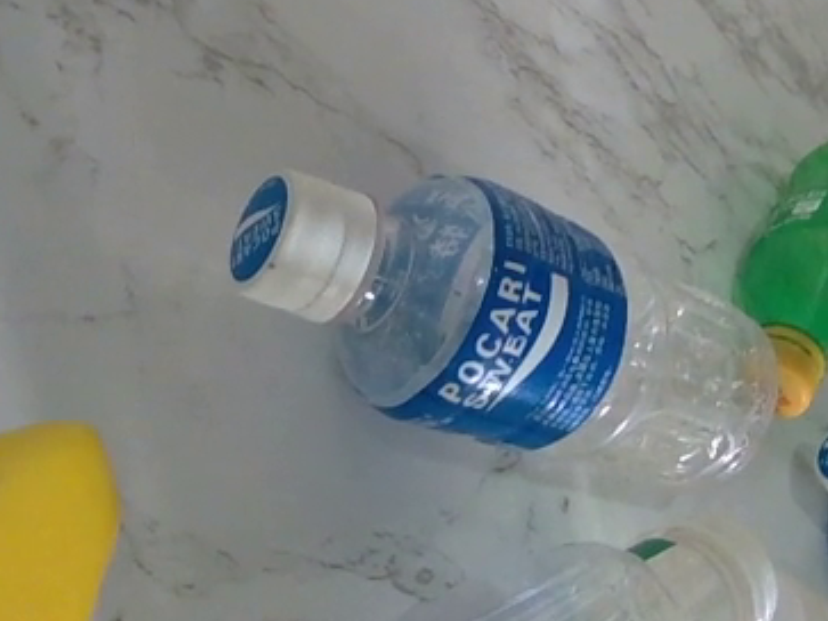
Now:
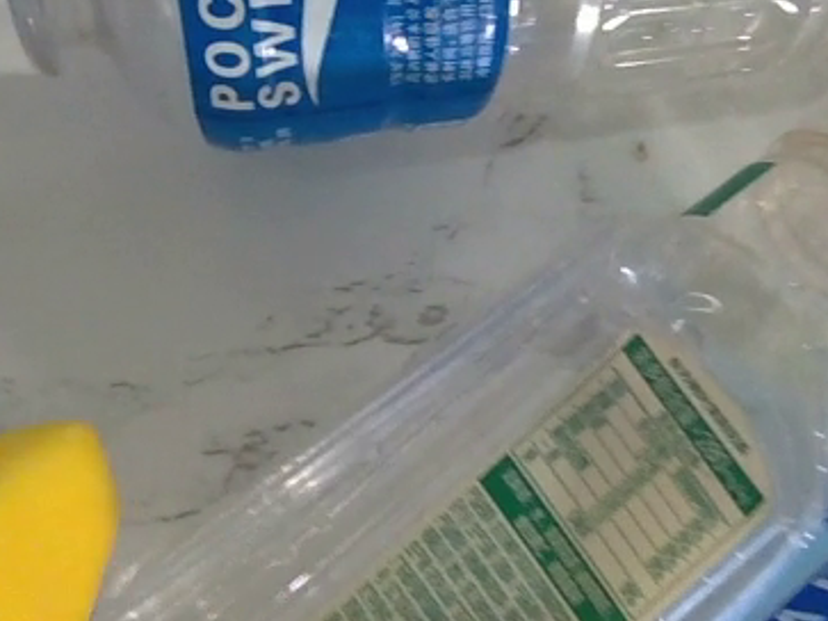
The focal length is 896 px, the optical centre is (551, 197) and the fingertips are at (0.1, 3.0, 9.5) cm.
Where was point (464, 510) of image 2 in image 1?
out of view
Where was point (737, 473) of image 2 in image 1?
out of view
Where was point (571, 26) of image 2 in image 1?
[620, 421]
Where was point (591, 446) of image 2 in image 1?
out of view
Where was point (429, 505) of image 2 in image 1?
out of view
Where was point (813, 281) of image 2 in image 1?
out of view
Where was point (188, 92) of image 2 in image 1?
[429, 379]
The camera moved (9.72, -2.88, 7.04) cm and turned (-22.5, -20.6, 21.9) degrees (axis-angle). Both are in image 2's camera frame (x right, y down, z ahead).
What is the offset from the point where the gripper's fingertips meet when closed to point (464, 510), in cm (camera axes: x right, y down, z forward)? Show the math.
Same point in image 1: out of view, so can't triangulate
Depth by eye ~ 11.0 cm
Right of the camera = (x - centre x) * depth / focal length = (464 - 551) * 11.0 / 896 = -1.1 cm
Down from the camera = (y - centre y) * depth / focal length = (510 - 197) * 11.0 / 896 = 3.8 cm
From the fingertips = (right, down, depth) - fingertips = (-1.1, 3.8, 11.0) - (0.1, 3.0, 9.5) = (-1.2, 0.8, 1.5) cm
Between the fingers? maybe
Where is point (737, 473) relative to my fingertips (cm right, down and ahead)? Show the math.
Same point in image 1: out of view, so can't triangulate
Depth by eye ~ 12.3 cm
Right of the camera = (x - centre x) * depth / focal length = (737 - 551) * 12.3 / 896 = 2.6 cm
Down from the camera = (y - centre y) * depth / focal length = (473 - 197) * 12.3 / 896 = 3.8 cm
From the fingertips = (right, down, depth) - fingertips = (2.6, 3.8, 12.3) - (0.1, 3.0, 9.5) = (2.5, 0.8, 2.8) cm
Between the fingers? no
